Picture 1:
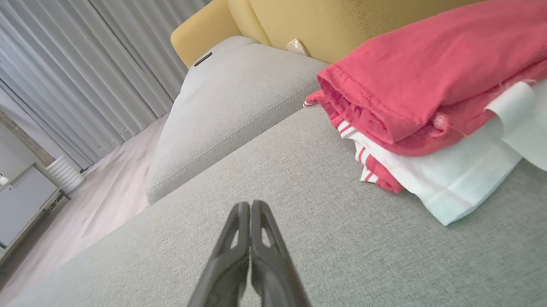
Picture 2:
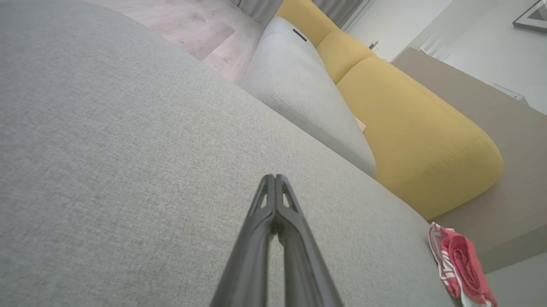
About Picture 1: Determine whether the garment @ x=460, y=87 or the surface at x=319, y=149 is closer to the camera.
the garment @ x=460, y=87
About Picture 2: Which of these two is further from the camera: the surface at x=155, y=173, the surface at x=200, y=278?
The surface at x=155, y=173 is more distant.
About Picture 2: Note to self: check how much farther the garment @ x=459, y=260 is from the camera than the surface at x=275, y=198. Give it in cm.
About 31.8 centimeters further away.
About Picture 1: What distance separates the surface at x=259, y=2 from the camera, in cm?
Approximately 128.9 centimeters.
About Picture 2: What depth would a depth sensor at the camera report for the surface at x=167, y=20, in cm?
That's 126.9 centimeters.
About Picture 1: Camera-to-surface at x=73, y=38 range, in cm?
323.5 centimeters from the camera.
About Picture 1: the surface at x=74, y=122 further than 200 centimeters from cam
yes
